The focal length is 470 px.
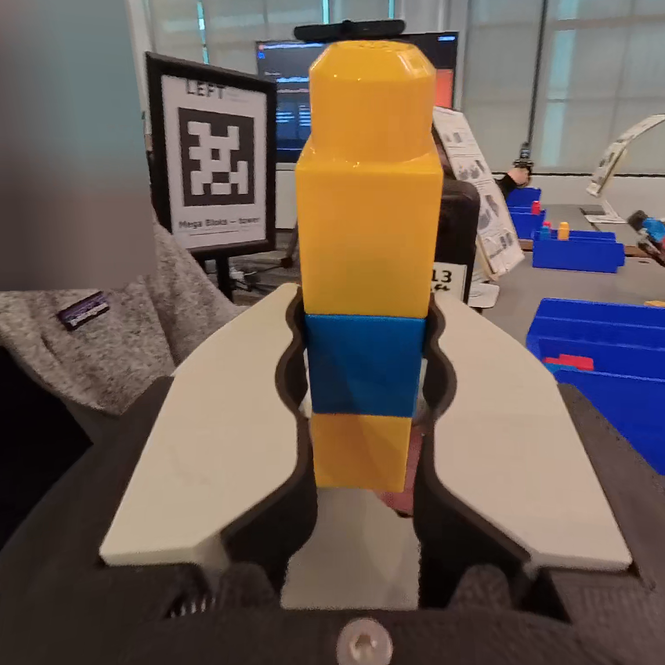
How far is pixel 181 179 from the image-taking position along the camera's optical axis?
772 millimetres

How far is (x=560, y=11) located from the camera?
4056mm

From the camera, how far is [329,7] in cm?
464.7

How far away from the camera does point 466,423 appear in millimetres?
83

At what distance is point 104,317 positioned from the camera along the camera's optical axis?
16.77 inches

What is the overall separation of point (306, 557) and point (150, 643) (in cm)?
32.7

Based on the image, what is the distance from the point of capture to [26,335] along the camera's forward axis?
1.121ft

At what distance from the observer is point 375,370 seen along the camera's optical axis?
5.04 inches

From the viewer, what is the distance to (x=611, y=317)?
556 mm

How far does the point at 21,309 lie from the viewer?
1.139 feet

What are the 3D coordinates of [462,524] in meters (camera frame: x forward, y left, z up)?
(0.068, -0.020, -0.028)

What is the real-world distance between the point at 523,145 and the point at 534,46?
0.975 m

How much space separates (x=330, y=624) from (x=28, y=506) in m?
0.377

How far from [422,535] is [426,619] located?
0.082 ft

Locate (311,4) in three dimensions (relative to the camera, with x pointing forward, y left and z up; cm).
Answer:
(468.6, 18.2, 332.8)

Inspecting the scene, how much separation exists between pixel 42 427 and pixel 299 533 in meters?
0.360

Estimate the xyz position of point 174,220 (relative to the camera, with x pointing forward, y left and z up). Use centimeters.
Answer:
(78.6, 25.4, 18.5)
